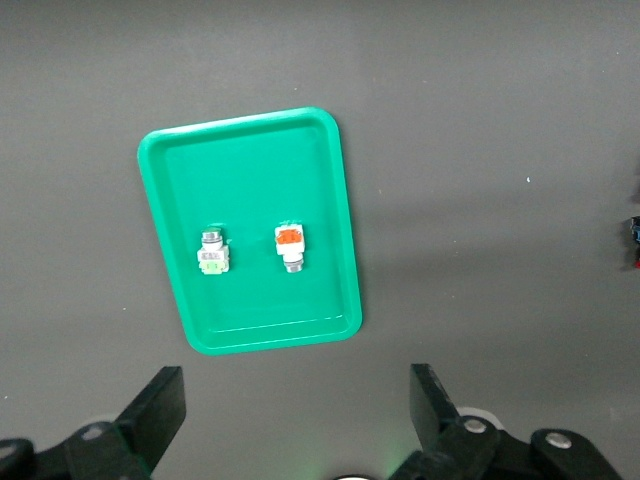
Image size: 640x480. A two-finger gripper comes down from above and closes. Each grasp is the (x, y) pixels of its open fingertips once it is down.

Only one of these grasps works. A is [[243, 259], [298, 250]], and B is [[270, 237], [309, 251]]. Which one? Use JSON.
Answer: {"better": "B", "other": "finger_hits_object"}

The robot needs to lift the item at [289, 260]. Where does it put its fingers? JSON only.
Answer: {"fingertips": [[272, 247], [312, 243]]}

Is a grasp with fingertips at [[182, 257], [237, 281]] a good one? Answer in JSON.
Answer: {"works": false, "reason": "slips"}

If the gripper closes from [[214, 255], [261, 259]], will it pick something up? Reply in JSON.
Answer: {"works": false, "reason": "finger_hits_object"}

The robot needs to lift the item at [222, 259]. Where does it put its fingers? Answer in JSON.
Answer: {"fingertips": [[195, 249], [235, 248]]}

